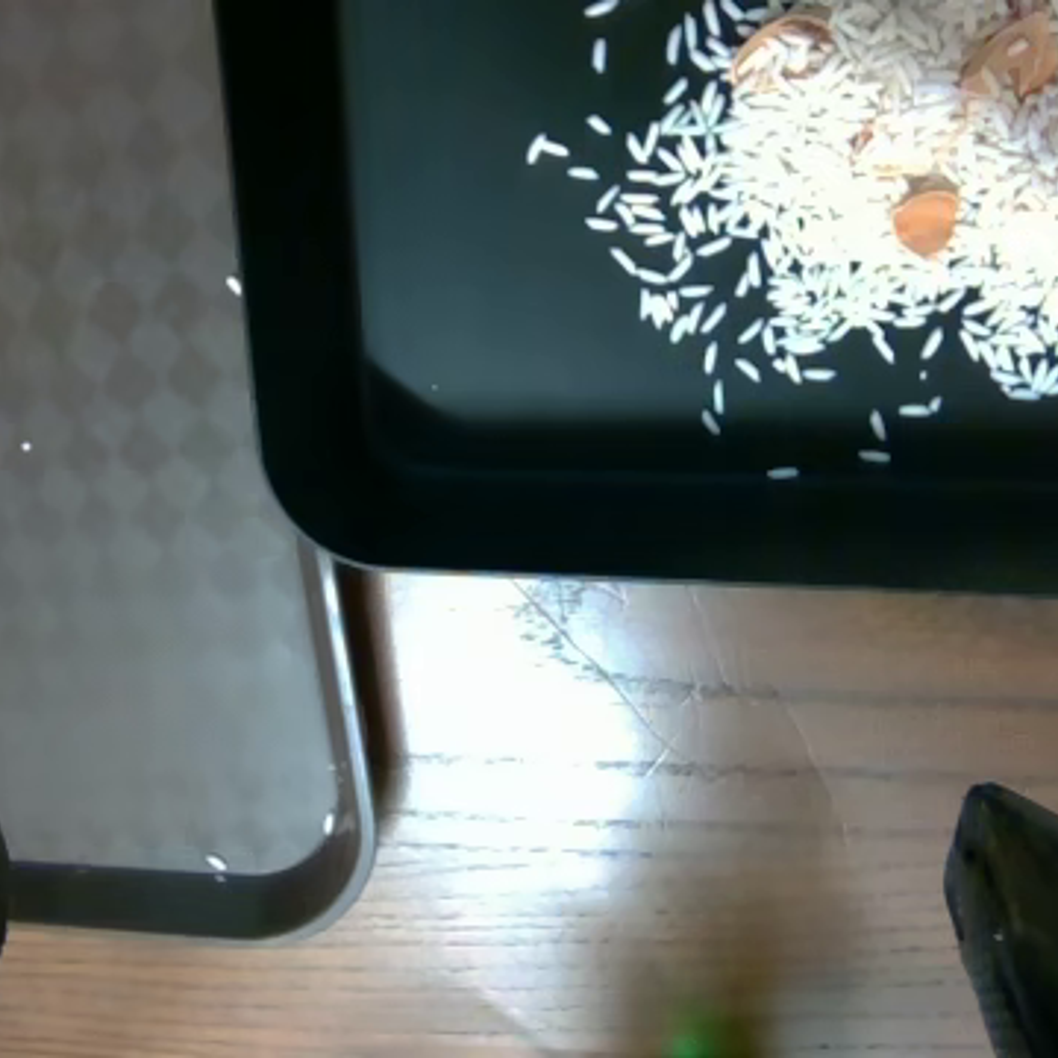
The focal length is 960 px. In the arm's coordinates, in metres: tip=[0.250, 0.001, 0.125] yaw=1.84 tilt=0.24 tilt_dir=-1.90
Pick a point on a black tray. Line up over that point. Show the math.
Black tray: at (483, 439)
Going straight down, the gripper lands at: (572, 528)
Error right in the image: about -0.023 m
Error up in the image: about 0.015 m
Image right, in the arm's axes = (cos(yaw), sin(yaw)) = (cos(1.84), sin(1.84)) = (-0.266, 0.964)
Image up, in the arm's axes = (-sin(yaw), cos(yaw)) = (-0.964, -0.266)
Move = error right * image right + error up * image up = -0.023 * (-0.266, 0.964) + 0.015 * (-0.964, -0.266) = (-0.008, -0.026) m
Goal = tip + move = (0.250, 0.001) + (-0.008, -0.026) = (0.242, -0.025) m
Distance to move = sqrt((-0.008)^2 + (-0.026)^2) = 0.027 m
Lined up before moving (within 0.02 m)? 0.027 >= 0.02, so no
